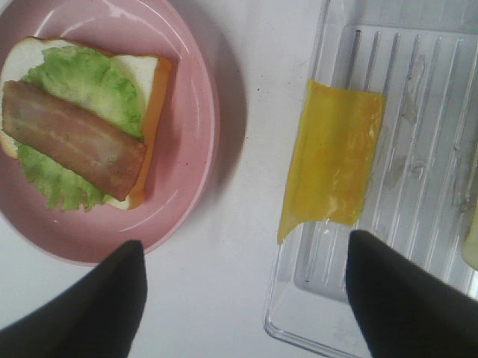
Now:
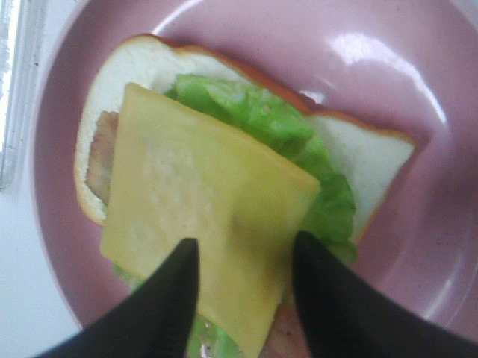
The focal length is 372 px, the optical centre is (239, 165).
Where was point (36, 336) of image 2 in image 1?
out of view
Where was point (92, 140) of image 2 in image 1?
[2, 101]
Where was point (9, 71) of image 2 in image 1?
out of view
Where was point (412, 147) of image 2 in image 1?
[156, 58]
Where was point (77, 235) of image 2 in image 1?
[5, 172]
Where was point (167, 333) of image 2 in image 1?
on the gripper
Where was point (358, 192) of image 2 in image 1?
[140, 89]
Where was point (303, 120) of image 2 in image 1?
[106, 58]
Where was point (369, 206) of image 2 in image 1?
[146, 94]
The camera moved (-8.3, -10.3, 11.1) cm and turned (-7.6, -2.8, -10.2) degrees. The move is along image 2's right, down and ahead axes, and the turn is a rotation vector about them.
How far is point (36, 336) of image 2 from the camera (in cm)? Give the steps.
Same point in image 1: out of view, so can't triangulate
Depth: about 25.9 cm
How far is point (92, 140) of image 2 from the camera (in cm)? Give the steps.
Same point in image 1: (2, 101)
Lens distortion: small
Without the rotation = (2, 101) rotated by (7.6, 2.8, 10.2) degrees = (38, 11)
Disparity in y = 11 - 140 = -129 px
Pixels from centre = 11 - 165 = -154 px
Depth = (focal length * move down - pixels from centre * move ahead) / disparity = (372 * (-10.3) - (-154) * 11.1) / (-129) = (-3831.6 - (-1709.4)) / (-129) = -2122.2 / (-129) = 16.5 cm
